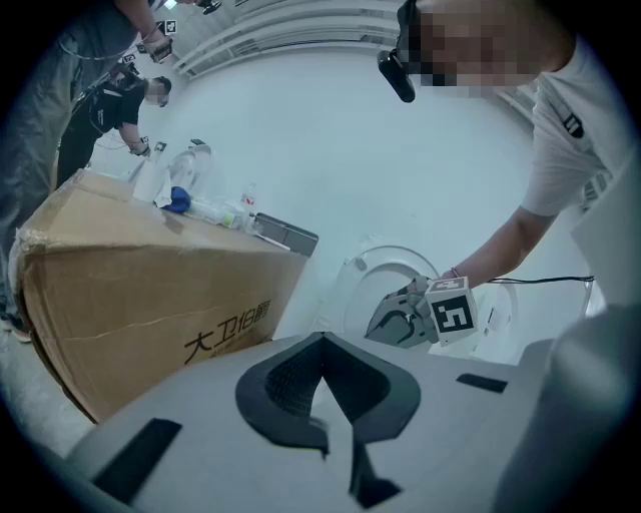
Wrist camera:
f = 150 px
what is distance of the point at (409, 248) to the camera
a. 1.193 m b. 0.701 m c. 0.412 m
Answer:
c
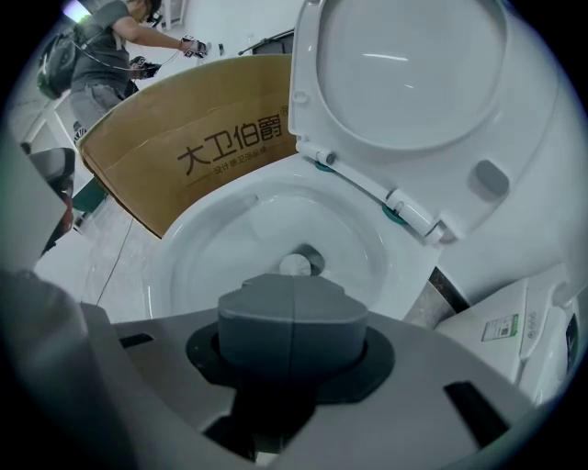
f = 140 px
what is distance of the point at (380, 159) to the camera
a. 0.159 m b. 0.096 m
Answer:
a
